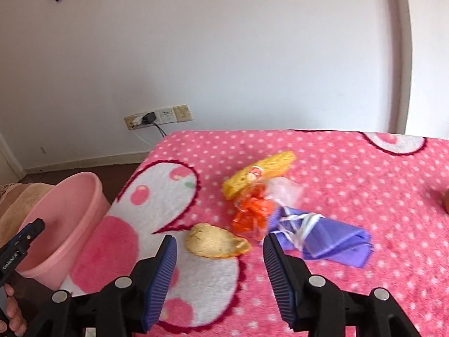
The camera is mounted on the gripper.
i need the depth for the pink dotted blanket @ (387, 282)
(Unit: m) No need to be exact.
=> 0.13 meters.
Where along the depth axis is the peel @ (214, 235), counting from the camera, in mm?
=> It's 214 millimeters away.
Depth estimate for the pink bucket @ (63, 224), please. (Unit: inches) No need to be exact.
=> 15 inches from the camera.
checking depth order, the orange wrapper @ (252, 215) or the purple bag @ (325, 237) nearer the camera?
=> The purple bag, it seems.
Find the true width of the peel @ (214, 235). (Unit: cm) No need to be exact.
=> About 3 centimeters, judging by the image.
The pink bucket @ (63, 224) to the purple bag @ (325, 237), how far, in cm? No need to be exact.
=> I get 47 centimeters.
